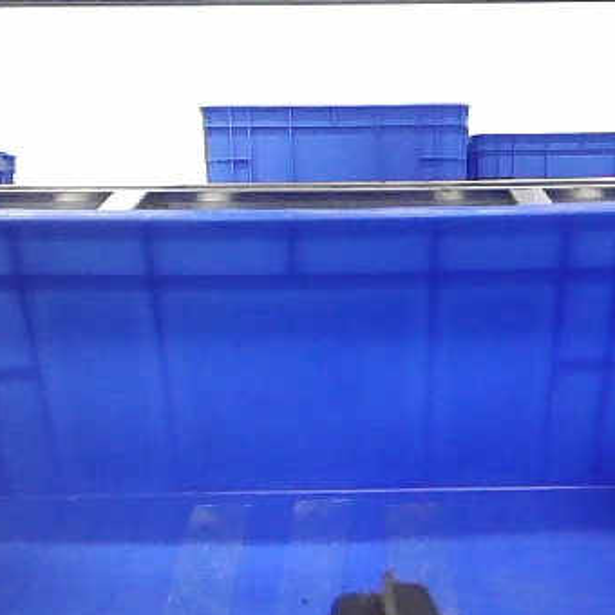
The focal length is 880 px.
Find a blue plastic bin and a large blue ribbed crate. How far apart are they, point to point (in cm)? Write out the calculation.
Blue plastic bin: at (255, 143), depth ~ 125.4 cm
Large blue ribbed crate: at (107, 447), depth ~ 46.6 cm
Gap in the image plane ~ 40.2 cm
Depth gap = 125.4 - 46.6 = 78.8 cm
Straight-line distance = sqrt(gap in the image plane**2 + depth gap**2) = sqrt(40.2**2 + 78.8**2) = 88.5 cm
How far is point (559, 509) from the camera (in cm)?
46.6
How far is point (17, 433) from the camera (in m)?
0.46
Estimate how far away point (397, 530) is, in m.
0.45
